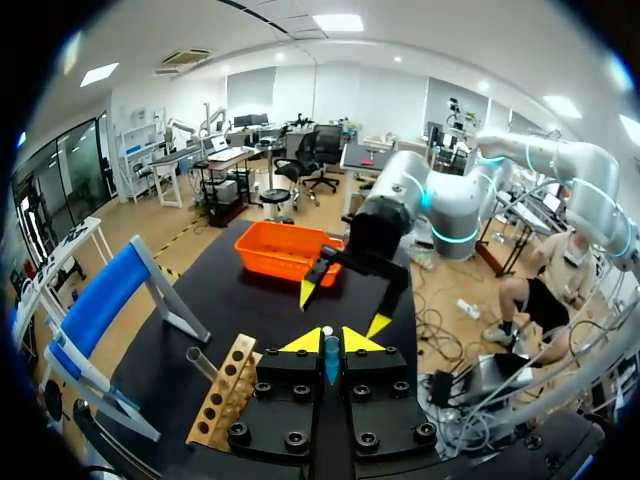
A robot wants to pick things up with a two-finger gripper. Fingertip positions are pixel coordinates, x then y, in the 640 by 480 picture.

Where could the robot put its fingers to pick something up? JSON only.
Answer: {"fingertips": [[193, 374], [213, 353]]}

